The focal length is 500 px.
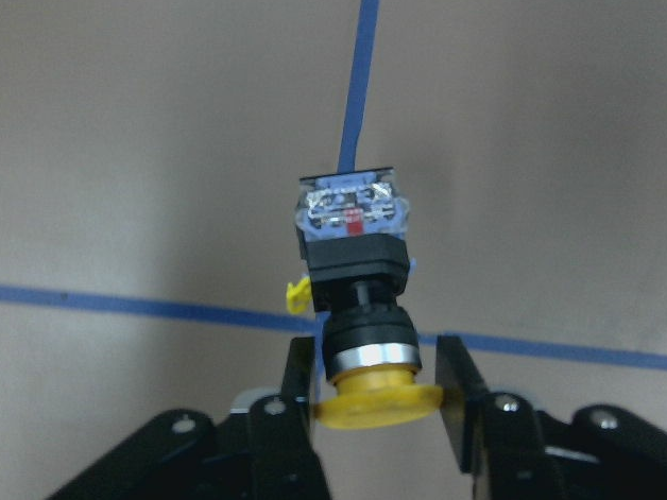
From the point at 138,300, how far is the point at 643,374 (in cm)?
30.3

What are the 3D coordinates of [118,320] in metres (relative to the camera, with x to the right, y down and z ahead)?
(-0.115, 0.038, 0.268)

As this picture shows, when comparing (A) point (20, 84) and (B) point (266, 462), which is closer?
(B) point (266, 462)

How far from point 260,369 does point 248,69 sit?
0.529ft

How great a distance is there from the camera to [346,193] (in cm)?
16.1

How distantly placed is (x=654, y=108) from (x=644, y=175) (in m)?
0.04

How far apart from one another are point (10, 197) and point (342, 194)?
190mm

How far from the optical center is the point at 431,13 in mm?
258

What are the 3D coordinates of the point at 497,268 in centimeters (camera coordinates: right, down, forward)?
(9.4, 1.0, 28.3)

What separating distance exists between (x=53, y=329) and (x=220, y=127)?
0.14m

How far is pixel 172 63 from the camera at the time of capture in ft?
0.82

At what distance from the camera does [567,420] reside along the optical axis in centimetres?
30.4

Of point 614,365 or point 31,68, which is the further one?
point 614,365

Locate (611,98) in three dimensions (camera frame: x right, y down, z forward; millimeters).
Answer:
(155, -85, 274)

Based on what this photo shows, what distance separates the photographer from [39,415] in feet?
0.90

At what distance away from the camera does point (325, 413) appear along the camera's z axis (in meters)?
0.13

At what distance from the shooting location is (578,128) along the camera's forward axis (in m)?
0.28

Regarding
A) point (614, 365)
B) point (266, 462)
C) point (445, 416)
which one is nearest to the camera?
point (266, 462)

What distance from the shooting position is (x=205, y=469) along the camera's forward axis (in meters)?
0.10

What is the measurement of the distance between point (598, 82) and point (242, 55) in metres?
0.19

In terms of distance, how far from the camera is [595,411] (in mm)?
106

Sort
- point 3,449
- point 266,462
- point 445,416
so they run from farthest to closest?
point 3,449, point 445,416, point 266,462

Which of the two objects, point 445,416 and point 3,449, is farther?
point 3,449
